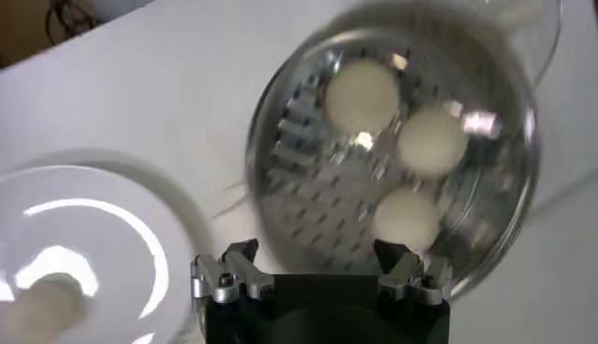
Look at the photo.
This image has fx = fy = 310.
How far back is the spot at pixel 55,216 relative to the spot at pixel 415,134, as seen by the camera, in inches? 3.4in
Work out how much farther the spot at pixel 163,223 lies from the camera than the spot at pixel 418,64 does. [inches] 4.2in
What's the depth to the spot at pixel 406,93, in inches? 13.0in
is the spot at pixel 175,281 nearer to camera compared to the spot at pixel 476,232 no
